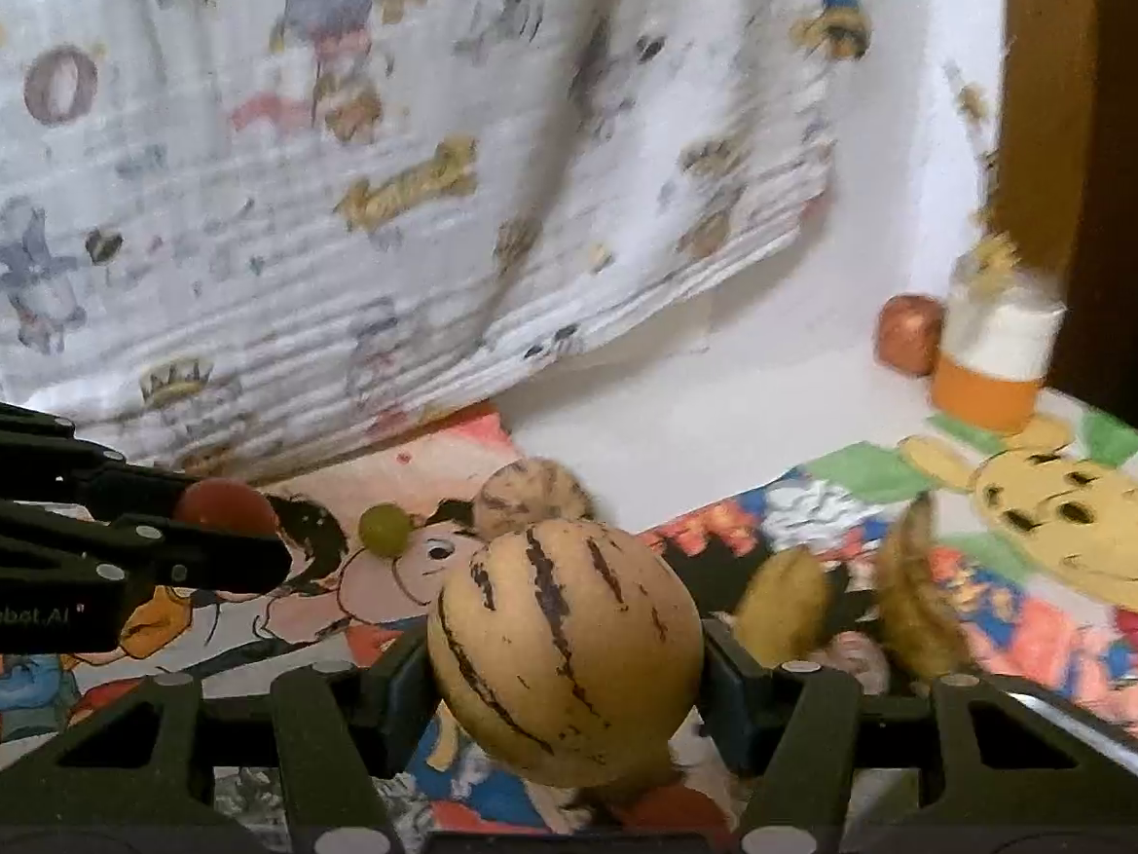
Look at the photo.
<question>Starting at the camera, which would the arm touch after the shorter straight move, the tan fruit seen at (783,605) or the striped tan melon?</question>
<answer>The striped tan melon.</answer>
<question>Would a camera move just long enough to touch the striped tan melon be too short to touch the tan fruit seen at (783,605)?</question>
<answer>Yes.</answer>
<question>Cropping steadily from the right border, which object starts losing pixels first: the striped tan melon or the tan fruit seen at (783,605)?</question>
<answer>The tan fruit.</answer>
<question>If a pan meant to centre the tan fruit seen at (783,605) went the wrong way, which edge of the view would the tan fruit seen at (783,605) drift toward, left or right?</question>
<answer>Right.</answer>
